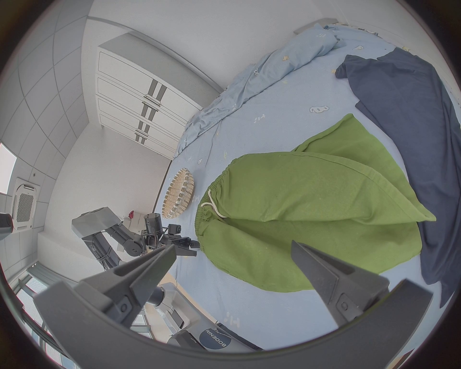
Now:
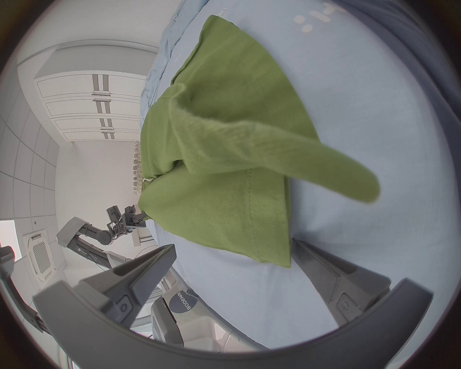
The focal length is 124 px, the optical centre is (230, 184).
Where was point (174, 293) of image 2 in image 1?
[202, 329]
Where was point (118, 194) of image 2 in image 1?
[123, 195]
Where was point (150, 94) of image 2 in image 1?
[205, 127]
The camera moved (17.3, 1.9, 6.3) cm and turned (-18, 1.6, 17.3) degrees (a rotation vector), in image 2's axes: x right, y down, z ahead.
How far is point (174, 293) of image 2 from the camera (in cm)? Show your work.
Match in image 1: (202, 329)
Lens distortion: too large to triangulate
Depth ≈ 24.7 cm
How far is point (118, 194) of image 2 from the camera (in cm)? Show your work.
Match in image 1: (123, 195)
Lens distortion: too large to triangulate
Depth ≈ 235.7 cm
